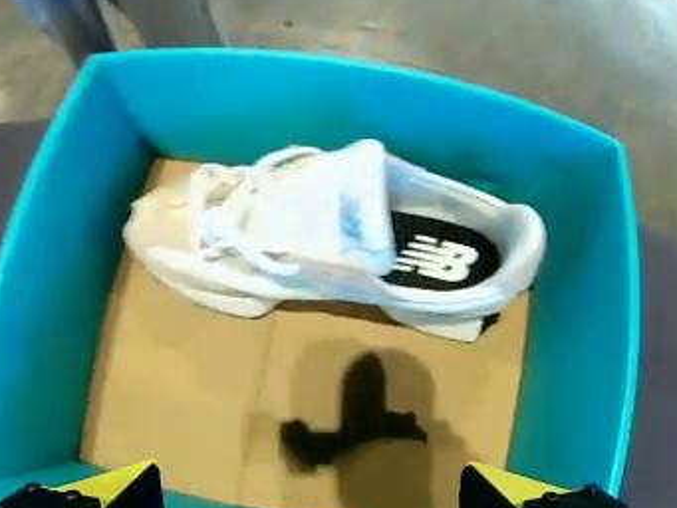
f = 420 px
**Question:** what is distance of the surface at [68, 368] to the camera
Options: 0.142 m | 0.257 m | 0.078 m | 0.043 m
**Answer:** 0.257 m

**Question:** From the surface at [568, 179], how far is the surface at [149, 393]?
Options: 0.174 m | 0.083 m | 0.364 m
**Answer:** 0.364 m

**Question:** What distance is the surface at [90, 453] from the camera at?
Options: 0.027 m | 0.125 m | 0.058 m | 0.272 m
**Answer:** 0.272 m

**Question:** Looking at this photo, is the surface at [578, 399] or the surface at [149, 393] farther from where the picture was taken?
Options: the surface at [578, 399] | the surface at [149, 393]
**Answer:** the surface at [149, 393]

